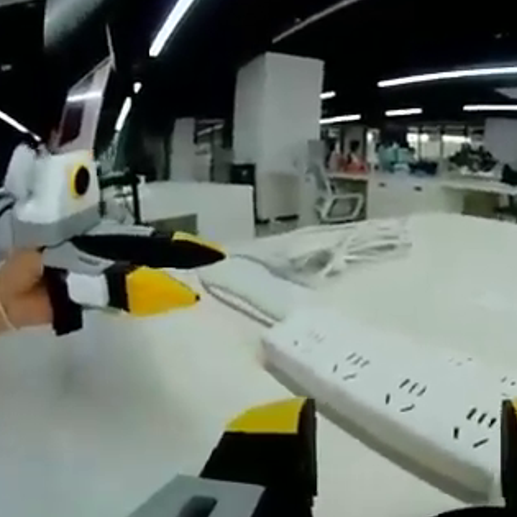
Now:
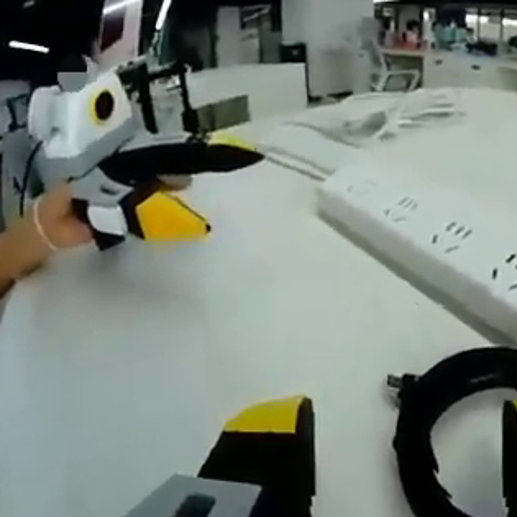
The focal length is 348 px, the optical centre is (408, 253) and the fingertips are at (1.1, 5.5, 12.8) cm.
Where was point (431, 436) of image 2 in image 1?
out of view
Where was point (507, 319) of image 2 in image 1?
[475, 478]
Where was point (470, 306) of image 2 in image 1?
[433, 467]
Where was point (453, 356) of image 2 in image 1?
out of view
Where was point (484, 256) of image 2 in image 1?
[443, 415]
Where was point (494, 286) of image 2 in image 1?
[457, 445]
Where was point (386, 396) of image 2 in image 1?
out of view
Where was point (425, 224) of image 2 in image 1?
[377, 382]
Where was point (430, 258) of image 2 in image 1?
[386, 418]
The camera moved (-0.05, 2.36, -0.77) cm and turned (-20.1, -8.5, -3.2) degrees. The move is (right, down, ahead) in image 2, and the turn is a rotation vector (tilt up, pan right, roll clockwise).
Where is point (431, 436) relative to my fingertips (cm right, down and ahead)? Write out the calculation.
In image 1: out of view, so can't triangulate
Depth by eye: about 12.1 cm
Right of the camera: about 0.9 cm
Down from the camera: about 7.1 cm
Offset = (right, down, depth) - fingertips = (0.9, 7.1, 12.1) - (1.1, 5.5, 12.8) = (-0.2, 1.6, -0.7) cm
Between the fingers? maybe
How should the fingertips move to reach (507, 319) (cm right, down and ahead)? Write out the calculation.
In image 1: (475, 478)
Lens distortion: too large to triangulate
Depth by eye: about 17.5 cm
Right of the camera: about 5.2 cm
Down from the camera: about 3.5 cm
Offset = (right, down, depth) - fingertips = (5.2, 3.5, 17.5) - (1.1, 5.5, 12.8) = (4.1, -2.0, 4.7) cm
Between the fingers? no
